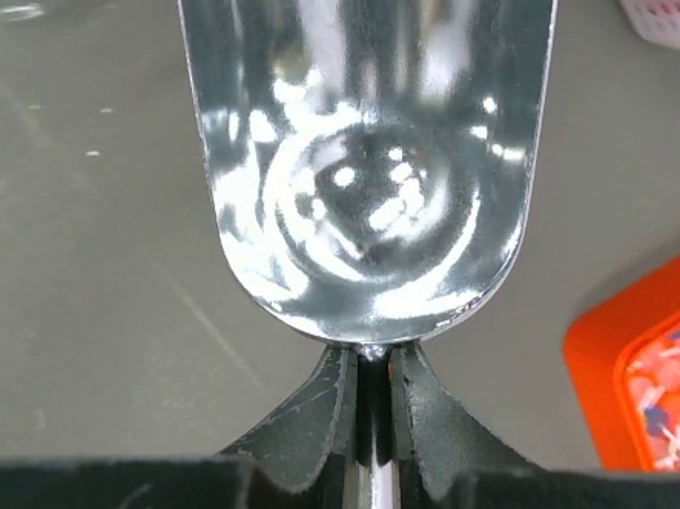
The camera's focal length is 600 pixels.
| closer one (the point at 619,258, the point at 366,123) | The point at 366,123. |
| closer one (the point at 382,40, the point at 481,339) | The point at 382,40. |
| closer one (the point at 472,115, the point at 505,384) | The point at 472,115. |
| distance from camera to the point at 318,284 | 11.8 centimetres. |
